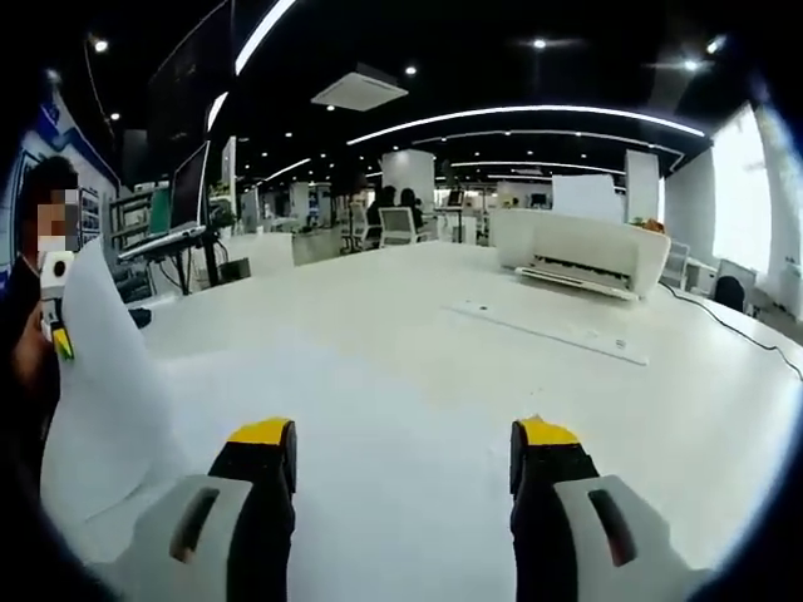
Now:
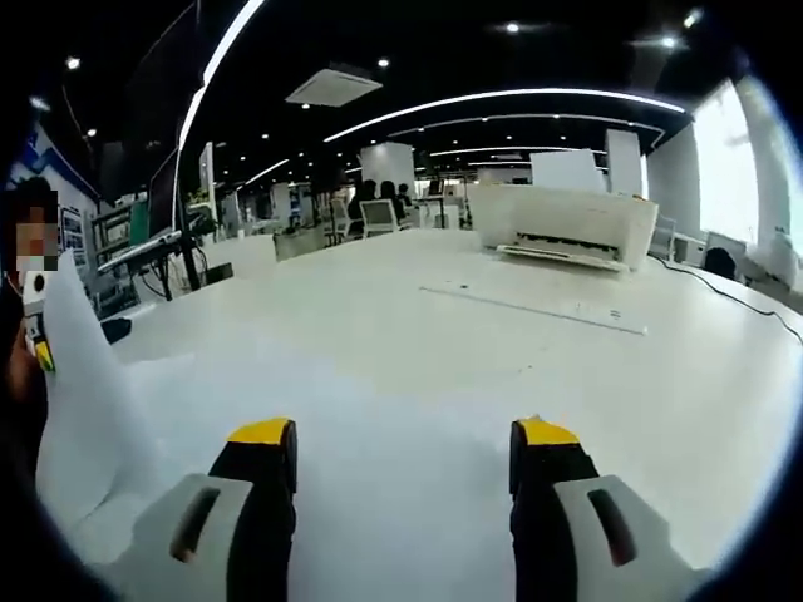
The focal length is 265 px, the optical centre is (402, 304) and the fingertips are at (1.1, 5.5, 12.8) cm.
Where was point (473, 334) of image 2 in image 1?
[486, 356]
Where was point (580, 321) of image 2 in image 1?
[587, 349]
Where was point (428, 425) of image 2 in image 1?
[438, 439]
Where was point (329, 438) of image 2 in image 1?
[333, 443]
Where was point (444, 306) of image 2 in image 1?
[459, 325]
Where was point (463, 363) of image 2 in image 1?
[475, 383]
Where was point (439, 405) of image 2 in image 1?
[449, 421]
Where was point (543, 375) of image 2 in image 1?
[550, 399]
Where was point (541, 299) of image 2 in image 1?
[553, 324]
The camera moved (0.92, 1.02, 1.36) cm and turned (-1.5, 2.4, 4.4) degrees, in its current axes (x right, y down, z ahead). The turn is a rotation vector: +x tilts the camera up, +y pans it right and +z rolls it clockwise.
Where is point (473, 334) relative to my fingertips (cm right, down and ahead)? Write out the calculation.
Same point in image 1: (486, 356)
Lens distortion: small
Without the rotation = (486, 356) rotated by (1.5, -2.4, -4.4) degrees = (477, 342)
Parallax in y = 342 - 334 = 8 px, too small to triangulate
Depth ≈ 23.5 cm
Right of the camera ≈ 6.5 cm
Down from the camera ≈ 2.7 cm
Offset = (right, down, depth) - fingertips = (6.5, 2.7, 23.5) - (1.1, 5.5, 12.8) = (5.4, -2.8, 10.7) cm
Between the fingers? no
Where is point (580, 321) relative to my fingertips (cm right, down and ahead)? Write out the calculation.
Same point in image 1: (587, 349)
Lens distortion: too large to triangulate
Depth ≈ 23.4 cm
Right of the camera ≈ 18.8 cm
Down from the camera ≈ 1.8 cm
Offset = (right, down, depth) - fingertips = (18.8, 1.8, 23.4) - (1.1, 5.5, 12.8) = (17.7, -3.7, 10.6) cm
Between the fingers? no
